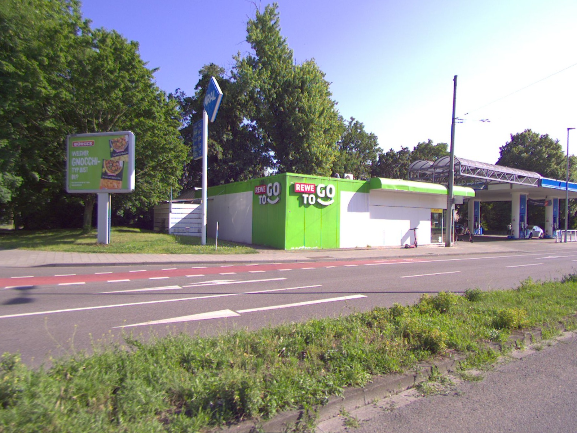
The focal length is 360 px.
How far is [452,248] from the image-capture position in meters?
21.6

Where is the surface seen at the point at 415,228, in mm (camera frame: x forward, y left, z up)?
(24080, -8499, -789)

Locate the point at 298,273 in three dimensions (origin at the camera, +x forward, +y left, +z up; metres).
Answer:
(10.36, -0.29, -1.59)

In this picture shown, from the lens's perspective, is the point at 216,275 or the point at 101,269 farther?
the point at 101,269

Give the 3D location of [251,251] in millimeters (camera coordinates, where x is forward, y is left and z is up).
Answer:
(15899, 1698, -1522)

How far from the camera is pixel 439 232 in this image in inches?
1007

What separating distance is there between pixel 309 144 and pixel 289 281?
29419 millimetres

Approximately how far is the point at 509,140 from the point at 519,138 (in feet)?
8.04

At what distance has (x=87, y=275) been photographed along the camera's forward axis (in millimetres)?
9451

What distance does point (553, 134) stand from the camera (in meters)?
60.1

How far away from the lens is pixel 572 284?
7.38 metres

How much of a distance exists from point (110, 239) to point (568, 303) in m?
17.7

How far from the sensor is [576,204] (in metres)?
69.7

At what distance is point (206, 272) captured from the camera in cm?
1022

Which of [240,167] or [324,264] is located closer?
[324,264]

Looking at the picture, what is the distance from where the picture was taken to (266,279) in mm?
9219

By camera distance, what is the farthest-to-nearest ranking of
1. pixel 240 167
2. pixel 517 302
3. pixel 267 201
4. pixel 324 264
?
pixel 240 167
pixel 267 201
pixel 324 264
pixel 517 302

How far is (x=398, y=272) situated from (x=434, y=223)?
1656 centimetres

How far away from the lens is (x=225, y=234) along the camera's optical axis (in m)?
23.9

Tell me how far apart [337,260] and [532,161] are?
55.7m

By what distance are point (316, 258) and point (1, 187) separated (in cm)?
1512

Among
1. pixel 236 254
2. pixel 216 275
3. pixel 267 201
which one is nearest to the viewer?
pixel 216 275

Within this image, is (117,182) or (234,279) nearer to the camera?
(234,279)
